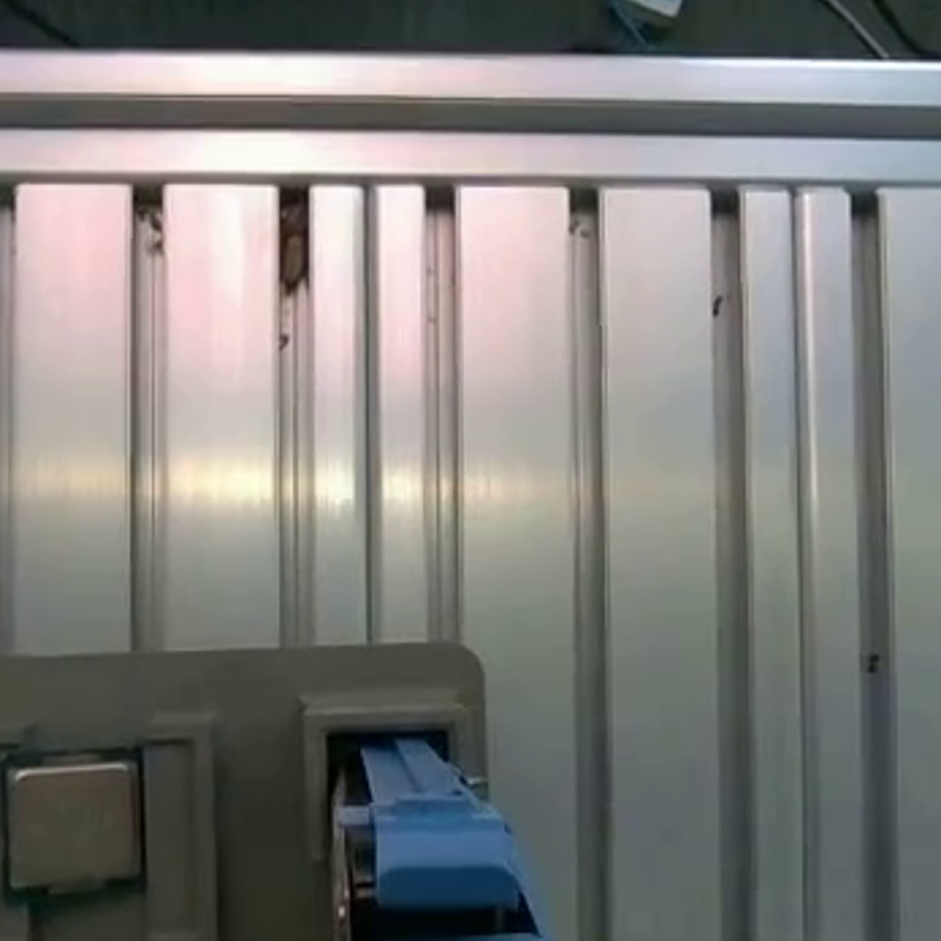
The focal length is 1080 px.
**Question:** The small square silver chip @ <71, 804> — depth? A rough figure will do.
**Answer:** It's about 27 cm away.

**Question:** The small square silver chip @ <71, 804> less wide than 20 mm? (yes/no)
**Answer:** No

